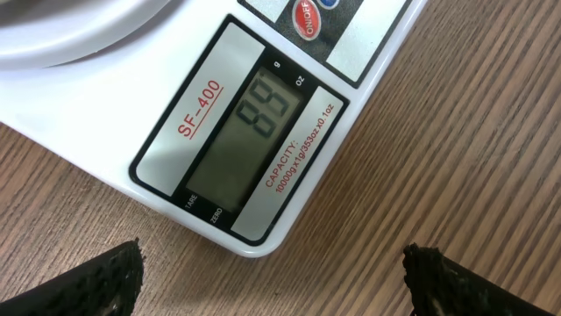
how long is the thing, the display at <224, 178>
A rough figure will do. Write numbers in words. -> fifty-one millimetres
How broad is the display at <224, 178>? A rough figure will do. Write numbers in words. -> twenty millimetres
